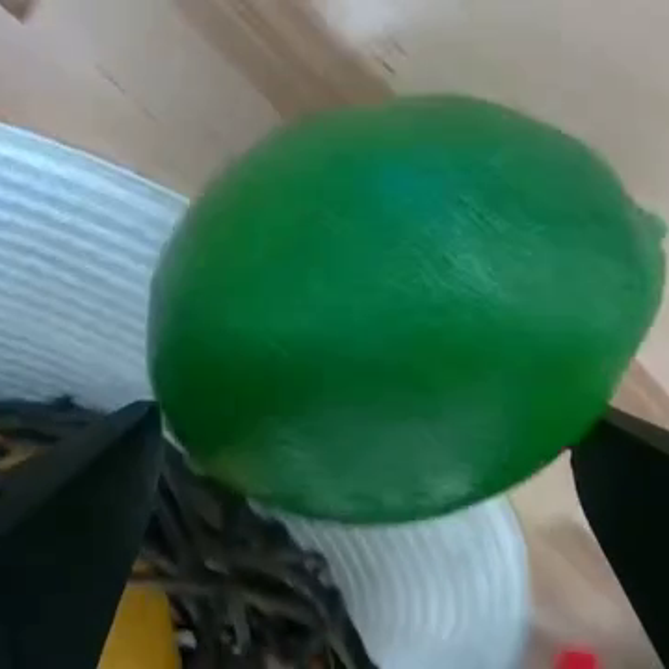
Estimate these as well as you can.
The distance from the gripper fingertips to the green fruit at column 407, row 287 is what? About 3.8 centimeters.
